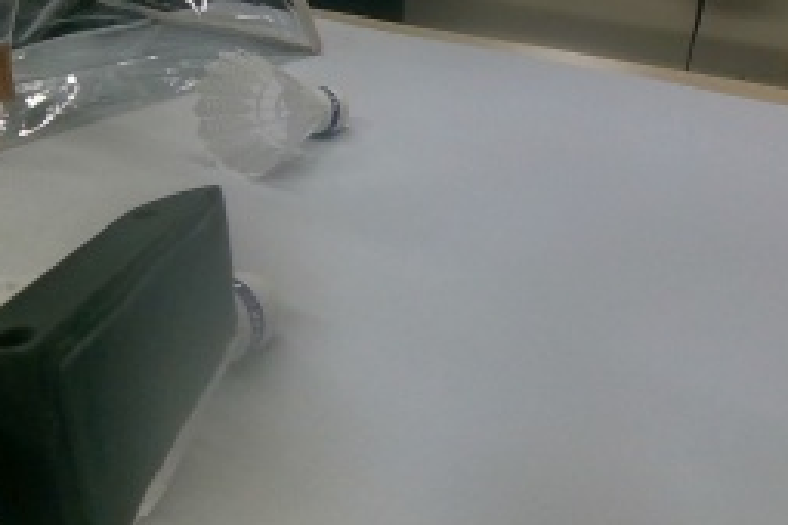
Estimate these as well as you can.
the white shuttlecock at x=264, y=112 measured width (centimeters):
6
